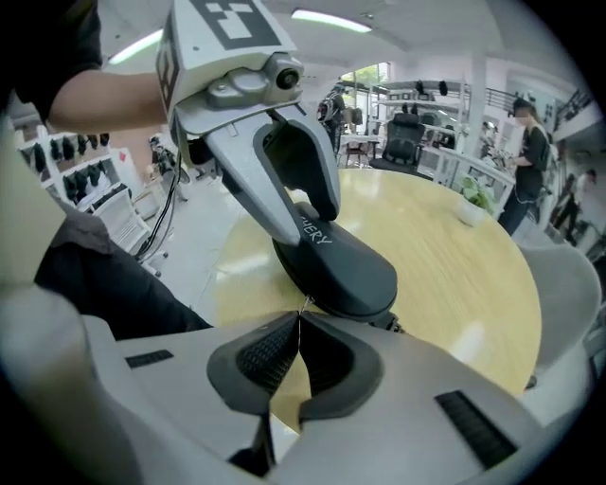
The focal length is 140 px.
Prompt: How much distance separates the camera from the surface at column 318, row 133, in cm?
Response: Roughly 11.3 centimetres.

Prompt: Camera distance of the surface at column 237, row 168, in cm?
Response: Roughly 7.8 centimetres.

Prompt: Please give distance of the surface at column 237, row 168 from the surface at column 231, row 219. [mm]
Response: Roughly 1965 millimetres.

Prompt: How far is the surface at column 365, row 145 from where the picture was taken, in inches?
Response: Roughly 103.9 inches.

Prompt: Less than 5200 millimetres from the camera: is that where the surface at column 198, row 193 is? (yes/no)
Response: Yes.

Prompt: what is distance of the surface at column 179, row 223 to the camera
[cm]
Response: Roughly 193.9 centimetres.

